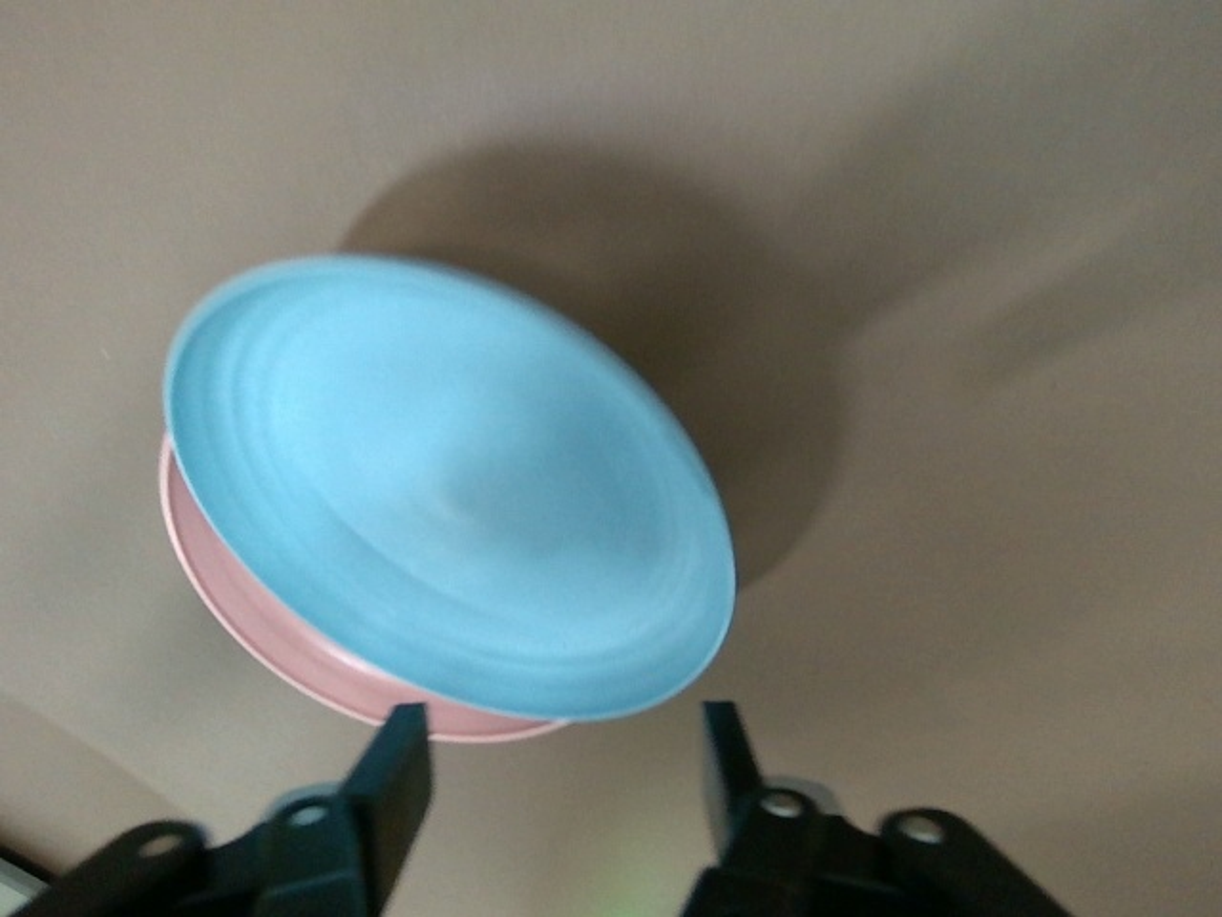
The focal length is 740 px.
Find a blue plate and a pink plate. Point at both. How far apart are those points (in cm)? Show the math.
Blue plate: pixel (430, 463), depth: about 27.0 cm
Pink plate: pixel (277, 639), depth: about 33.8 cm
Difference across the image: about 12.0 cm
Depth difference = 33.8 - 27.0 = 6.8 cm
Straight-line distance = sqrt(difference across the image^2 + depth difference^2) = sqrt(12.0^2 + 6.8^2) = 13.8 cm
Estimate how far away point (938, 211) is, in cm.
20.7
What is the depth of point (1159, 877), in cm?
34.5
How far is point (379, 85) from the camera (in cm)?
22.0
